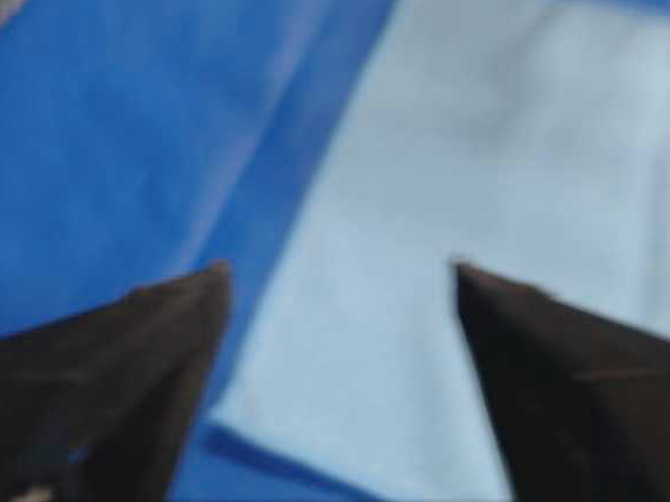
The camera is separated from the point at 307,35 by 0.378m.
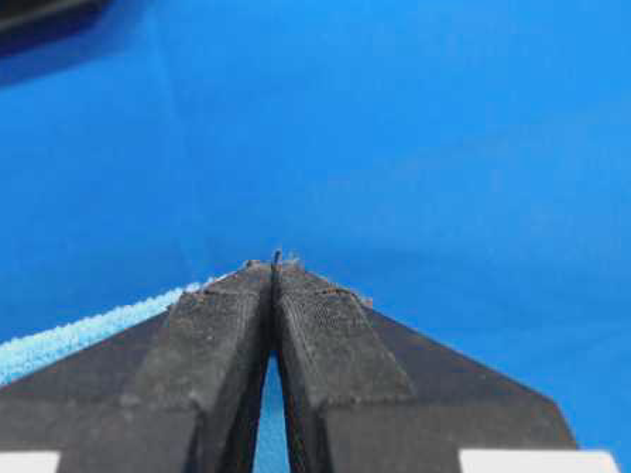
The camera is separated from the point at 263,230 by 0.289m.
